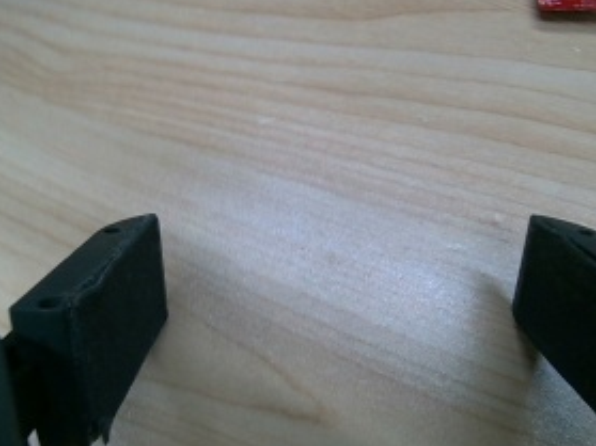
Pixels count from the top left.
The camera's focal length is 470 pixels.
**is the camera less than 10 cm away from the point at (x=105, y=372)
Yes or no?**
Yes.

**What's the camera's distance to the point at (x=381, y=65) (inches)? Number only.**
5

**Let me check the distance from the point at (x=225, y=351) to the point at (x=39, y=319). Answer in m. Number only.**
0.05

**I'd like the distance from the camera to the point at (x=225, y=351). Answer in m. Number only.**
0.10

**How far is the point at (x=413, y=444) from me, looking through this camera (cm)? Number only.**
9

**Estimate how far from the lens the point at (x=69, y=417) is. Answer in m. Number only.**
0.06

